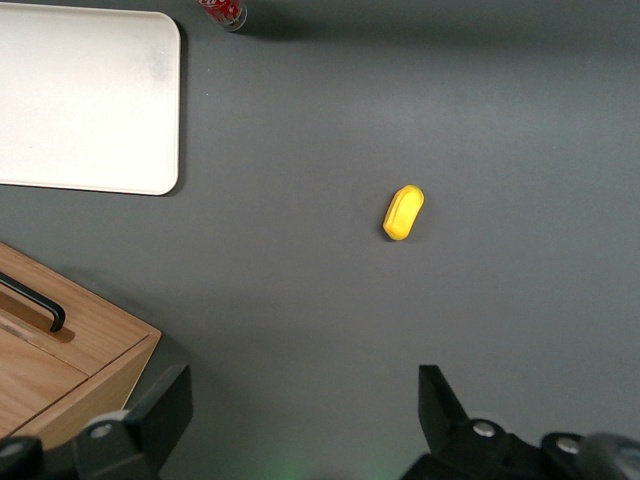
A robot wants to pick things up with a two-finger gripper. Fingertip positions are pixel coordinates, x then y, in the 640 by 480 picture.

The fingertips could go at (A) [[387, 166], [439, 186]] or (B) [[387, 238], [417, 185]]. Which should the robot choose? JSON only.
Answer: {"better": "B", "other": "misses"}

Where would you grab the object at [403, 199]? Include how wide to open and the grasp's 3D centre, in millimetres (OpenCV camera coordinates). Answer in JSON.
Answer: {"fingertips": [[382, 203], [418, 219]], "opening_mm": 58, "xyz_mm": [113, -43, 572]}

